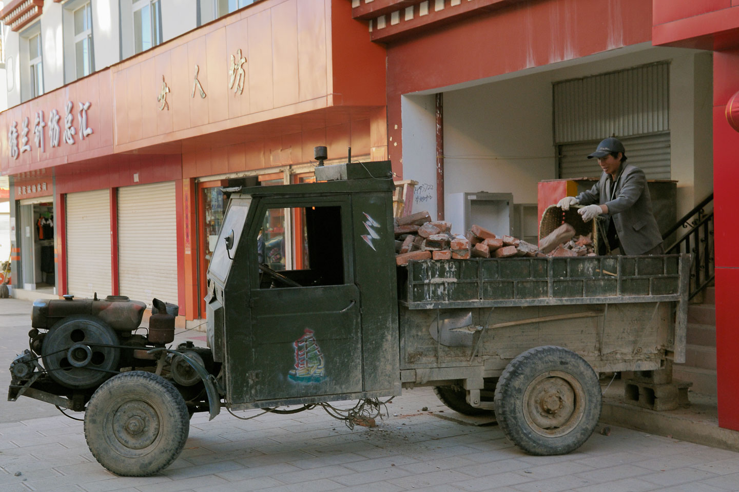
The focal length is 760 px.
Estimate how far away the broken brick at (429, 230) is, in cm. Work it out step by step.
Edges: (418, 235), (438, 227)
Physical size ≈ 16.8 cm
Size in pixels = √((438 − 418)² + (235 − 227)²) = 22 px
Depth = focal length × physical size ÷ size in pixels = 760 × 16.8 ÷ 22 = 580.4 cm
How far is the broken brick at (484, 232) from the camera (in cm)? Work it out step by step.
Edges: (471, 226), (495, 238)
Physical size ≈ 20.9 cm
Size in pixels = √((495 − 471)² + (238 − 226)²) = 27 px
Depth = focal length × physical size ÷ size in pixels = 760 × 20.9 ÷ 27 = 588.3 cm
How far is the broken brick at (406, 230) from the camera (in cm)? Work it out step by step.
Edges: (394, 229), (419, 227)
Physical size ≈ 20.3 cm
Size in pixels = √((419 − 394)² + (229 − 227)²) = 25 px
Depth = focal length × physical size ÷ size in pixels = 760 × 20.3 ÷ 25 = 617.1 cm
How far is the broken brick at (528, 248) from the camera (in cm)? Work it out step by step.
Edges: (516, 248), (538, 248)
Physical size ≈ 16.8 cm
Size in pixels = 538 − 516 = 22 px
Depth = focal length × physical size ÷ size in pixels = 760 × 16.8 ÷ 22 = 580.4 cm
